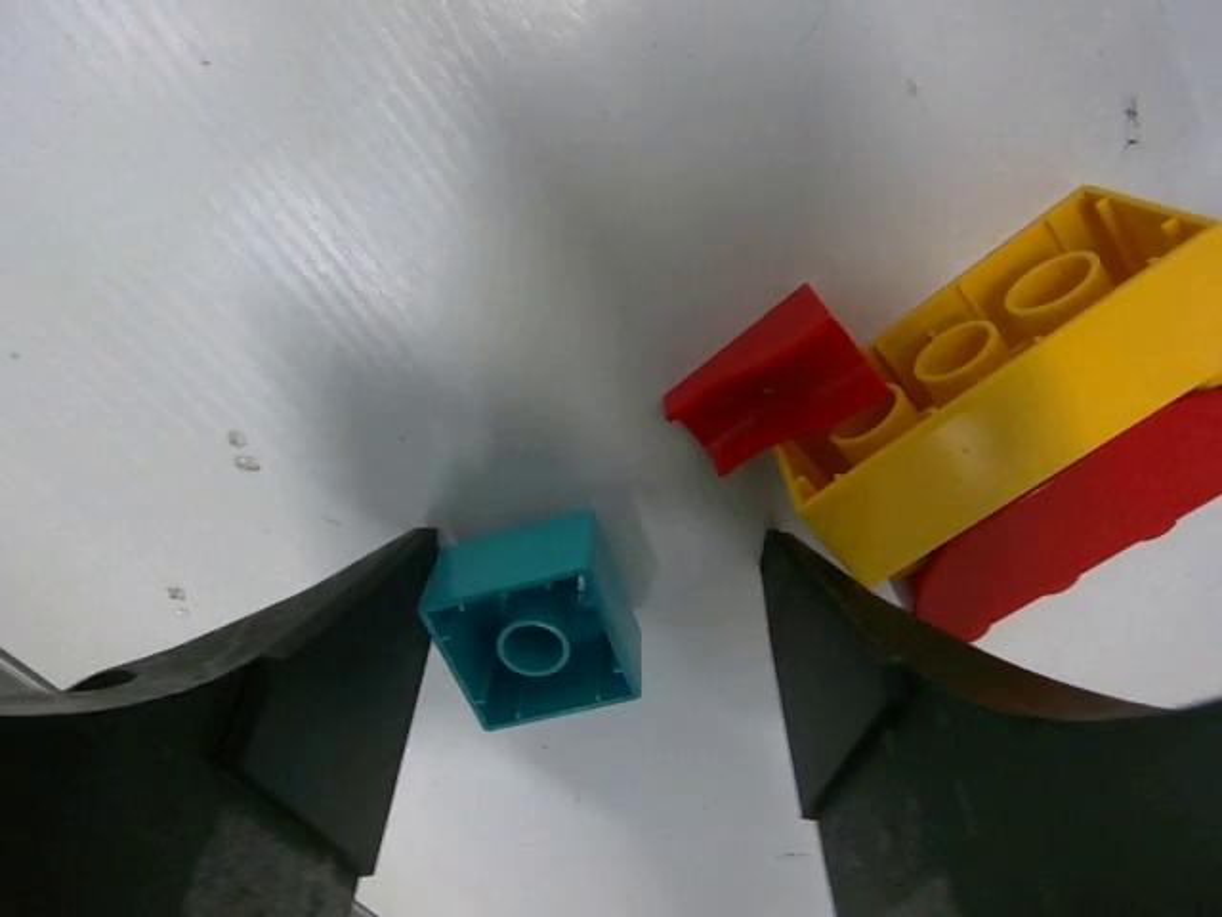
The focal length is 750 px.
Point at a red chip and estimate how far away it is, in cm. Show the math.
Pixel: (774, 373)
Edges: (708, 452), (851, 338)
Span in pixels = sqrt((851 - 708)**2 + (452 - 338)**2) = 183 px
True span ~ 3.1 cm
Distance = focal length * true span / span in pixels = 750 * 3.1 / 183 = 12.7 cm
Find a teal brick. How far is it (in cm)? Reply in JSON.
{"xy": [537, 619], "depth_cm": 12.9}
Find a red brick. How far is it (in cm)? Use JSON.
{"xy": [1070, 537], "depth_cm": 11.0}
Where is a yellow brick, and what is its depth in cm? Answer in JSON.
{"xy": [1012, 373], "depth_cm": 9.7}
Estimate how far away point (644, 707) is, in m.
0.169
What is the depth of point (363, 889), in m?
0.108
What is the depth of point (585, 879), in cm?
19.8
